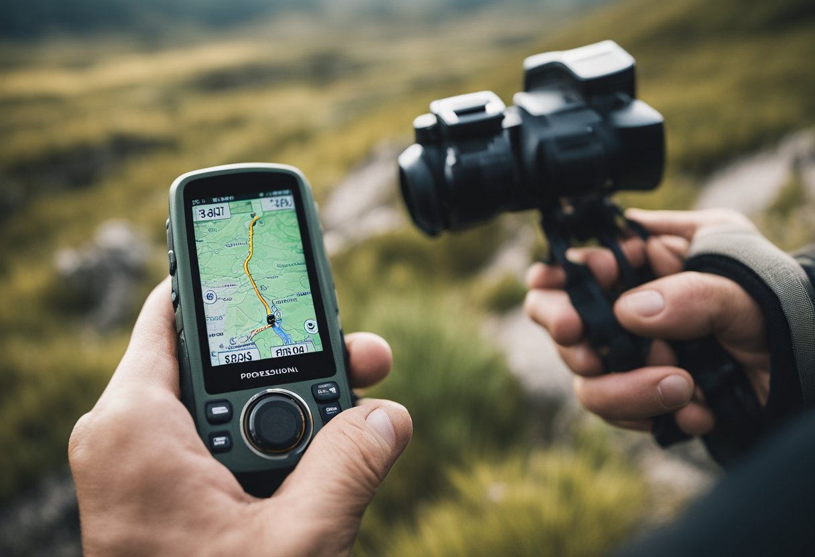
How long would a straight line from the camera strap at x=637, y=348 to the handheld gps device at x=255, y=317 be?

Somewhere around 22.0 centimetres.

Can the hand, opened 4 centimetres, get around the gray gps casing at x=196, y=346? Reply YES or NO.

NO

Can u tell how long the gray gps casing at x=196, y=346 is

Probably 16.5 centimetres.

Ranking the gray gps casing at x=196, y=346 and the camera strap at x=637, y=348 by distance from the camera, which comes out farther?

The camera strap, I'd say.

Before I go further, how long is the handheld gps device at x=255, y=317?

It's about 16.8 centimetres long.

